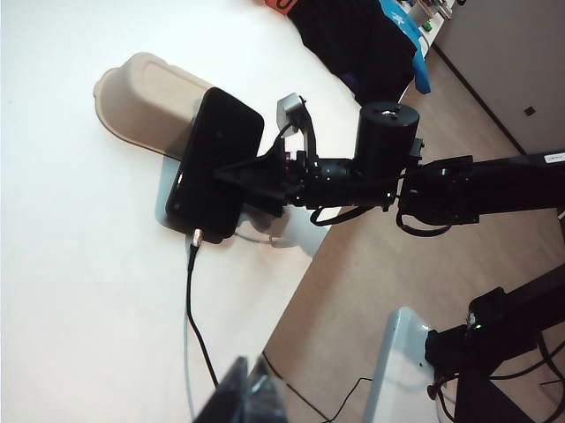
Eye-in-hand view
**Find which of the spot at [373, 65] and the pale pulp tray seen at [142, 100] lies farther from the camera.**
The spot at [373, 65] is the more distant one.

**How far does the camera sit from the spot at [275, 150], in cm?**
I'd say 42.1 centimetres.

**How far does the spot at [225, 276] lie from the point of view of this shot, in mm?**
Around 439 millimetres.

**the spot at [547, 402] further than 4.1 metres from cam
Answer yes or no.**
No.

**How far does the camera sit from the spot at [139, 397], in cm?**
Around 32.8 centimetres.

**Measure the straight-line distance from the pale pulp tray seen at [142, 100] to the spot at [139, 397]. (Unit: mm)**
roughly 285 millimetres

